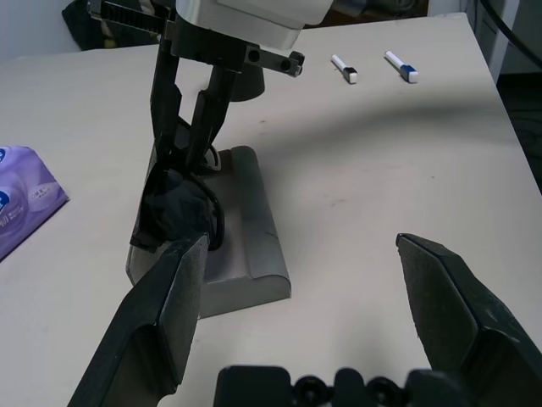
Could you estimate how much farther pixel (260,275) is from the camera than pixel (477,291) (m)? about 0.11 m
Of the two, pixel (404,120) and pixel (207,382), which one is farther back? pixel (404,120)
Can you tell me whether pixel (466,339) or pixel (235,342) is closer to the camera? pixel (466,339)
